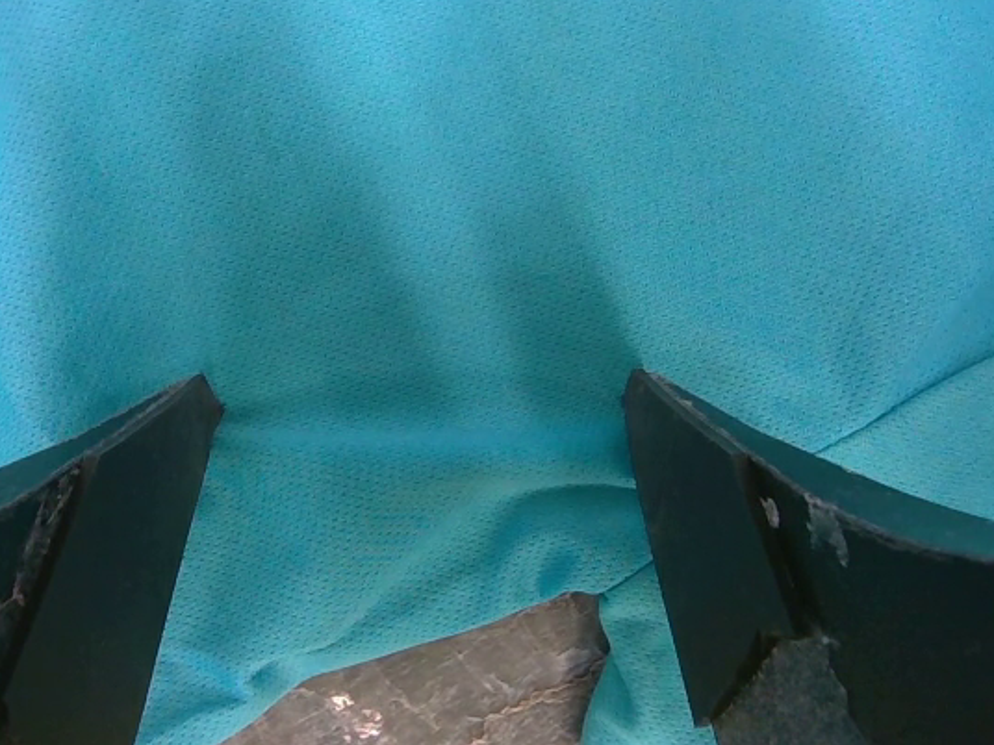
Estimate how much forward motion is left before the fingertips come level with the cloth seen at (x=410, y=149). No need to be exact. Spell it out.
Forty millimetres.
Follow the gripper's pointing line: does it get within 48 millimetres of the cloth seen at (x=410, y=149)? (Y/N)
Y.
